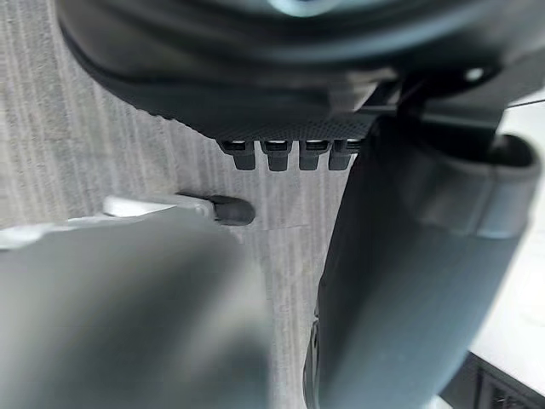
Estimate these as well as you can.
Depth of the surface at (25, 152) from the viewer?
~19.3 inches
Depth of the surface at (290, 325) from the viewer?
~28.7 inches
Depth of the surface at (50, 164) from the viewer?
~20.1 inches
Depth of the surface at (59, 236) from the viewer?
~6.1 inches
